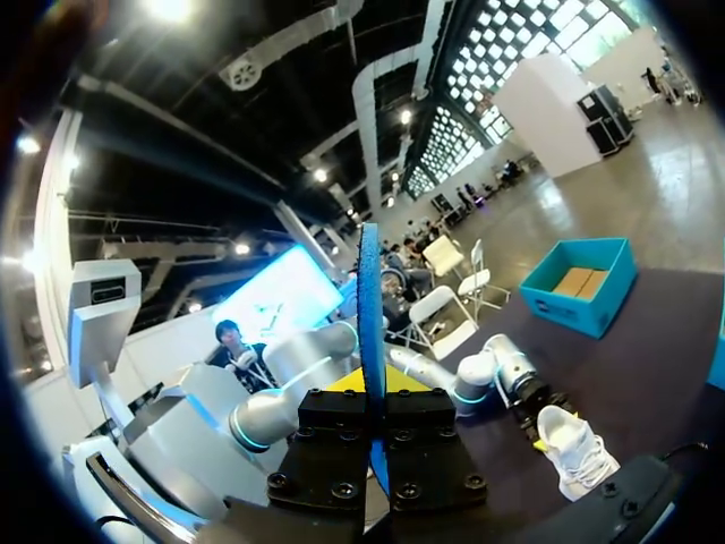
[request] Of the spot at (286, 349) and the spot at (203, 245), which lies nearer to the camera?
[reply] the spot at (286, 349)
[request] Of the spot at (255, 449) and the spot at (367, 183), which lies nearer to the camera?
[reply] the spot at (255, 449)
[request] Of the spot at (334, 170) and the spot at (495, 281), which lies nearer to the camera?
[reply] the spot at (495, 281)
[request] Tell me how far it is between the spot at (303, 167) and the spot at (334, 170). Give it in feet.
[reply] approximately 3.7 feet
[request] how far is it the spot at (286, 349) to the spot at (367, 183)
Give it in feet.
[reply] approximately 26.6 feet
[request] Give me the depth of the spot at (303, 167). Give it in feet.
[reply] approximately 20.7 feet
